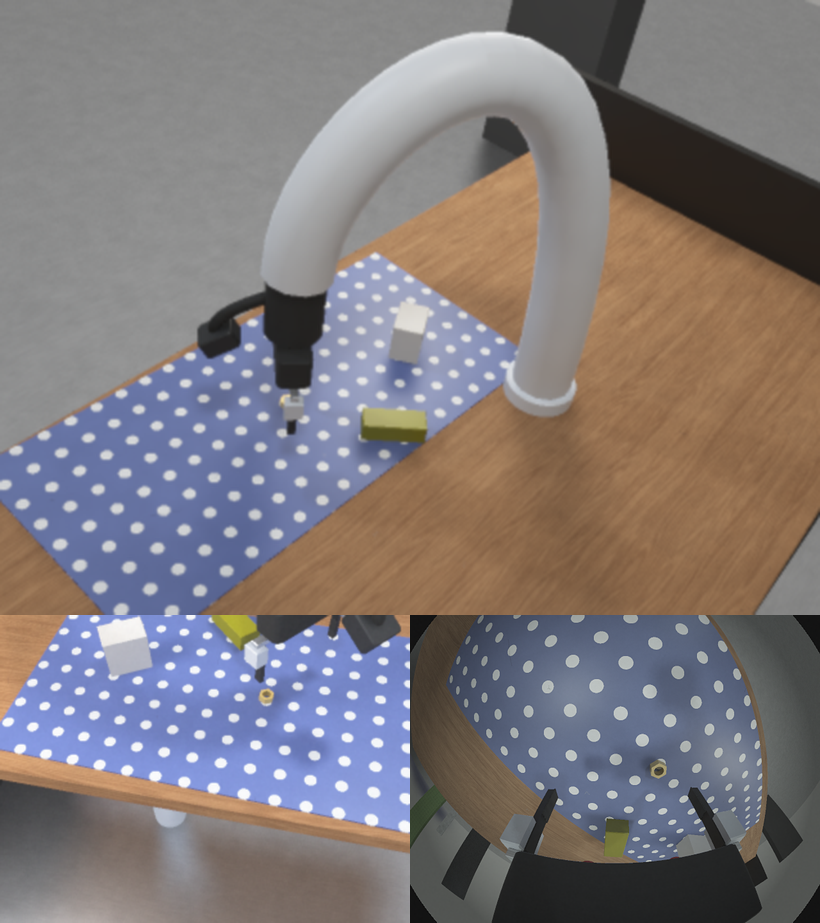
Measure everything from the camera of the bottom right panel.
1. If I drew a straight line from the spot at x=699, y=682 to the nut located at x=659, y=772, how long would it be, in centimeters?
10.2 centimeters
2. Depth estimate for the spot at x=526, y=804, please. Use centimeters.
19.6 centimeters
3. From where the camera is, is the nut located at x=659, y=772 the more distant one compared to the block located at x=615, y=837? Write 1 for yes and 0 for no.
0
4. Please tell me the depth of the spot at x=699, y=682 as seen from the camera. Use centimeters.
10.5 centimeters
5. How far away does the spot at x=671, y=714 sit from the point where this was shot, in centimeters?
12.3 centimeters
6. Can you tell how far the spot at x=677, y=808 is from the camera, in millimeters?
183 millimeters
